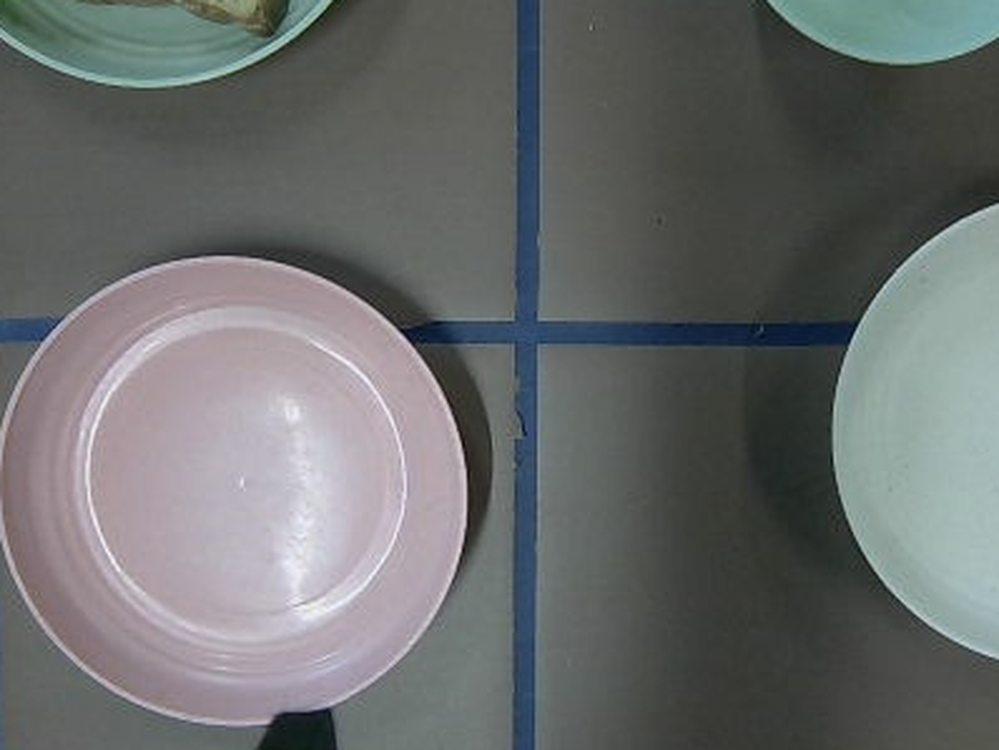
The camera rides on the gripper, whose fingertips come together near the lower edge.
**The gripper needs to line up with the pink plate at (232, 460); what side-to-side move does that take, in cm?**
My estimate is 17.6cm to the left.

**Determine the axial distance between the fingertips and the pink plate. Give it in cm.**
Approx. 35.4cm.

